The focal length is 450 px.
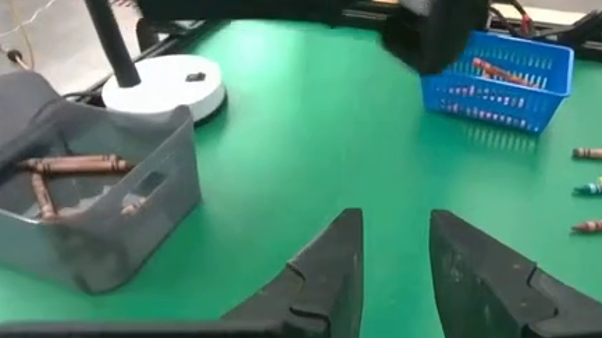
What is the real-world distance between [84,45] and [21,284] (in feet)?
9.032

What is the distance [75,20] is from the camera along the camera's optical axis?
3.060 meters

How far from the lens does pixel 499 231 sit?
13.66 inches

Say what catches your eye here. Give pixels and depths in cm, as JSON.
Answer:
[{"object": "blue basket", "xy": [499, 84], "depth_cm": 41.6}]

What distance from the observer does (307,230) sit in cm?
36.6

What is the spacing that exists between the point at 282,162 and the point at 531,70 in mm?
307

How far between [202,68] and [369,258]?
11.86 inches

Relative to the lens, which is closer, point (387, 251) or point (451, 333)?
point (451, 333)

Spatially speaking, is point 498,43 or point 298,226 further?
point 498,43

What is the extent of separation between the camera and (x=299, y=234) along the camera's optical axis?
14.33 inches

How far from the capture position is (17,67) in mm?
2578

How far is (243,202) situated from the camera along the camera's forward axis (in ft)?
1.298

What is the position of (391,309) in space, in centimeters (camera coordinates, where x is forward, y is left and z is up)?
(30.5, -6.2, -9.5)

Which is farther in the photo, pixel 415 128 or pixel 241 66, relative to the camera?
pixel 241 66

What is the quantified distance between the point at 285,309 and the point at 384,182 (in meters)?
0.347

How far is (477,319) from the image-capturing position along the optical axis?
7.4 cm

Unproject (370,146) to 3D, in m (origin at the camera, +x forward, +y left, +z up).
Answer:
(0.443, -0.070, 0.022)

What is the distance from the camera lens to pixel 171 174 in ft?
1.151
